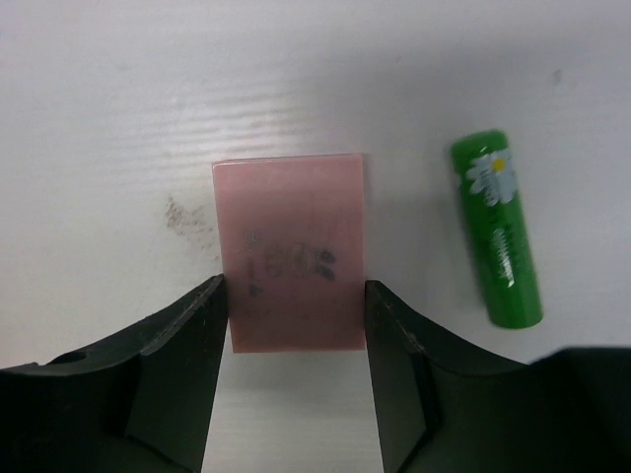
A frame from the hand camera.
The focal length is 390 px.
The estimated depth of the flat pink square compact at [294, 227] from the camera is 13.4 cm.
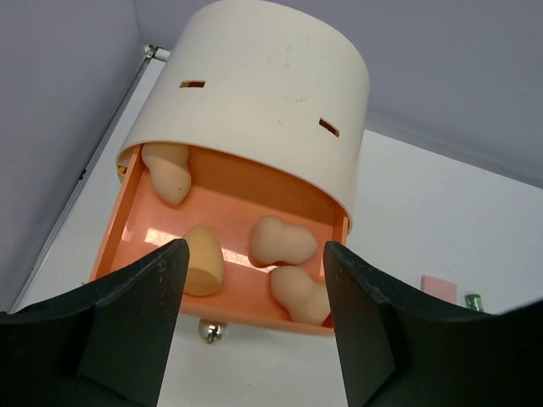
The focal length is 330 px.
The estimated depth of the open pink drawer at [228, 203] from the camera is 29.5 cm.
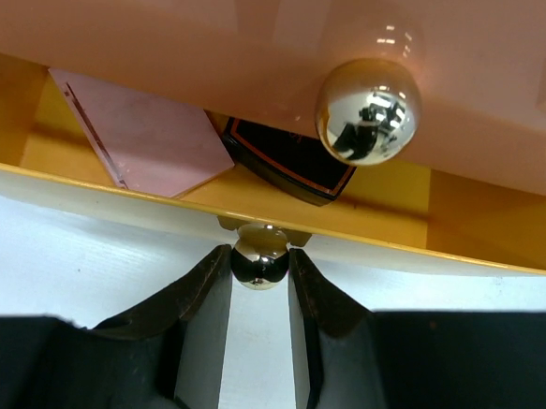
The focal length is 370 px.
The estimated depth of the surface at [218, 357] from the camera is 11.8 cm.
